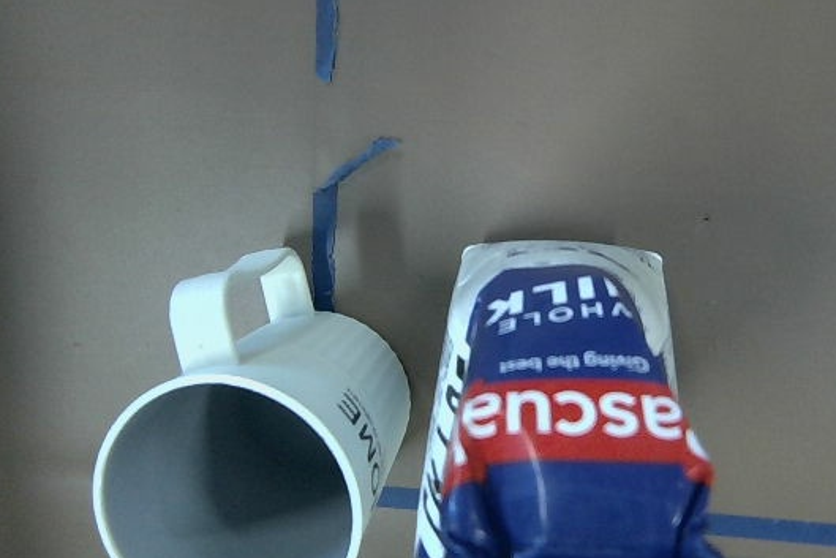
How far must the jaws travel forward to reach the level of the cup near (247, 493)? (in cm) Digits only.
11.8
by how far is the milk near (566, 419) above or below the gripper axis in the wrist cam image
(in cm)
2.8 up
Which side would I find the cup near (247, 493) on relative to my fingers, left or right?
left
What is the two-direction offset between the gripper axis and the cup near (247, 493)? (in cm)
10.8 left / 4.5 down
